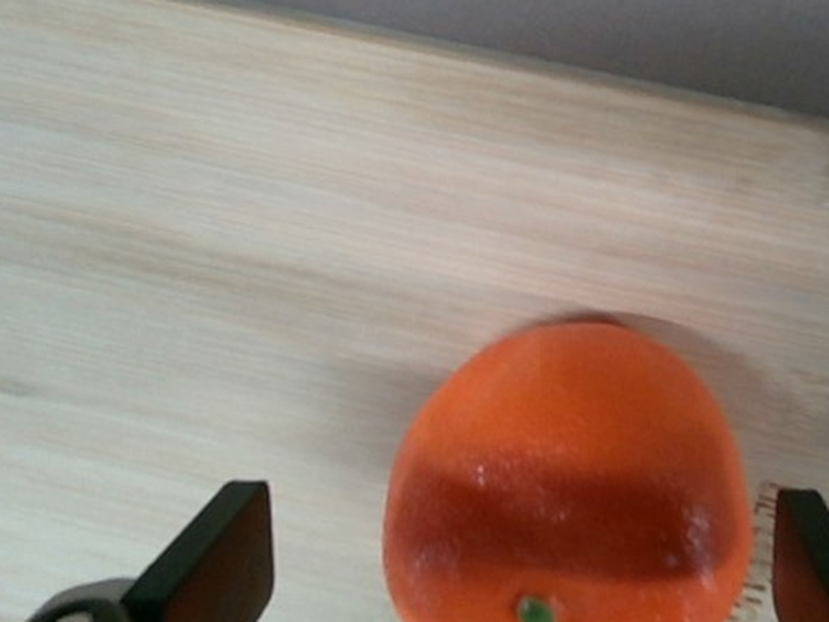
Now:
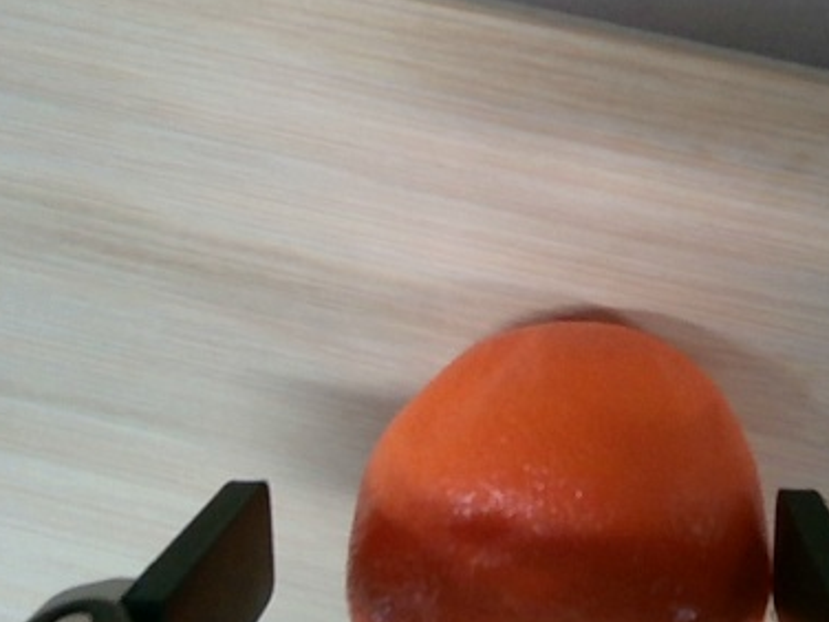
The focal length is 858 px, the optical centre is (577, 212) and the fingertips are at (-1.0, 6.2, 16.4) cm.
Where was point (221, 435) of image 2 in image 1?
[243, 433]
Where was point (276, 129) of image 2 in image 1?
[293, 161]
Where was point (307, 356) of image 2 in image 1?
[318, 360]
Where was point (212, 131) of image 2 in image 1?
[238, 163]
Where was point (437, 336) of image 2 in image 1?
[433, 341]
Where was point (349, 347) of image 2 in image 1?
[355, 352]
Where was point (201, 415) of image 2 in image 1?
[225, 415]
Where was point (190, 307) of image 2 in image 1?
[217, 318]
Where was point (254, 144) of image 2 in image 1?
[274, 174]
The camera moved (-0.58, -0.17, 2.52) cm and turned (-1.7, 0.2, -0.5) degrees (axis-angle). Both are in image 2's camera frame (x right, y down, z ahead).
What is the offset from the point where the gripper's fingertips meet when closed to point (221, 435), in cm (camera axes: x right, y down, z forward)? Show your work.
Same point in image 1: (243, 433)
Lens distortion: small
Corrected for the turn = (243, 433) rotated by (1.7, -0.2, 0.5) degrees = (240, 403)
Parallax in y = 403 - 435 = -32 px
Pixels from centre = 403 - 212 = 191 px
Depth = (focal length · move down - pixels from centre · move ahead) / parallax = (858 · (-0.17) - 191 · 2.52) / (-32) = (-145.86 - 481.32) / (-32) = -627.18 / (-32) = 19.6 cm
Right of the camera = (x - centre x) · depth / focal length = (221 - 577) · 19.6 / 858 = -8.1 cm
Down from the camera = (y - centre y) · depth / focal length = (435 - 212) · 19.6 / 858 = 5.1 cm
Offset = (right, down, depth) - fingertips = (-8.1, 5.1, 19.6) - (-1.0, 6.2, 16.4) = (-7.1, -1.1, 3.2) cm
Between the fingers? no
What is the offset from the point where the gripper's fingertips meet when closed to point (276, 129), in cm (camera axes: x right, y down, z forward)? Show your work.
Same point in image 1: (293, 161)
Lens distortion: small
Corrected for the turn = (293, 161) rotated by (1.7, -0.2, 0.5) degrees = (290, 133)
Parallax in x = 290 - 276 = 14 px
Pixels from centre = 290 - 577 = -287 px
Depth = (focal length · move right - pixels from centre · move ahead) / parallax = (858 · (-0.58) - (-287) · 2.52) / 14 = (-497.64 - (-723.24)) / 14 = 225.6 / 14 = 16.1 cm
Right of the camera = (x - centre x) · depth / focal length = (276 - 577) · 16.1 / 858 = -5.6 cm
Down from the camera = (y - centre y) · depth / focal length = (129 - 212) · 16.1 / 858 = -1.6 cm
Offset = (right, down, depth) - fingertips = (-5.6, -1.6, 16.1) - (-1.0, 6.2, 16.4) = (-4.6, -7.8, -0.3) cm
Between the fingers? no
